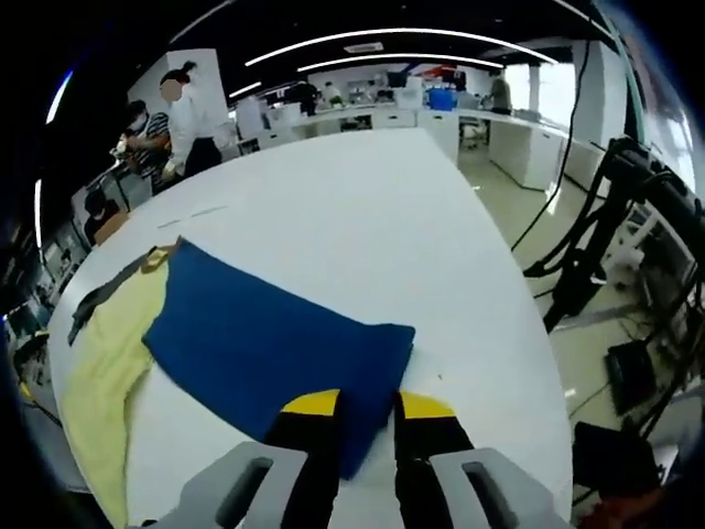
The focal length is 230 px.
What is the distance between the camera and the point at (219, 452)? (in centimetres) I'd estimate 11 cm.
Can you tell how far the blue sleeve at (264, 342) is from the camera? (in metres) Roughly 0.17 m.
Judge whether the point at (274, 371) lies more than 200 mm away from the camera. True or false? False
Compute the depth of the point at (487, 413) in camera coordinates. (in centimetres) Somewhere near 11 cm.
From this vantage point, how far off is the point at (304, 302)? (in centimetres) Roughly 19 cm from the viewpoint.
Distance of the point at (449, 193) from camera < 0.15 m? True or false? False
